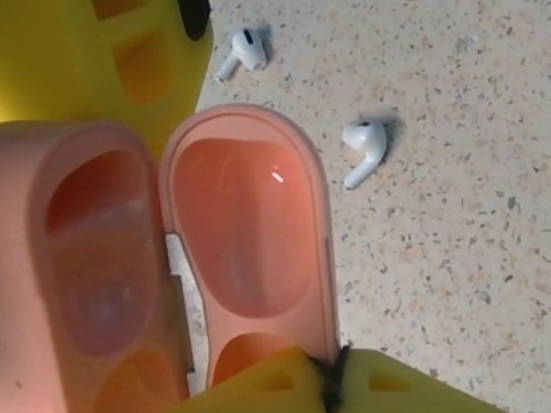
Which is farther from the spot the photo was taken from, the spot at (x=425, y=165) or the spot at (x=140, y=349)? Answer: spot at (x=425, y=165)
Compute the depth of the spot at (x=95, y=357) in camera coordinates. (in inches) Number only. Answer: 3.2
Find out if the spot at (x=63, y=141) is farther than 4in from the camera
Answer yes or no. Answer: no
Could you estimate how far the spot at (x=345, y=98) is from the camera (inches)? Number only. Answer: 11.5
